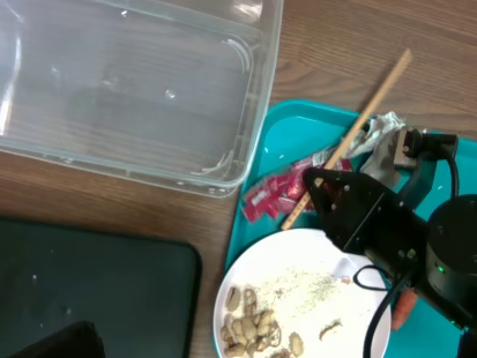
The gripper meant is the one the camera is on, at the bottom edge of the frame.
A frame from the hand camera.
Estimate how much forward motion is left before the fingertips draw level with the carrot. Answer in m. 0.247 metres
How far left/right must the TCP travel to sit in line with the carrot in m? 0.133 metres to the right
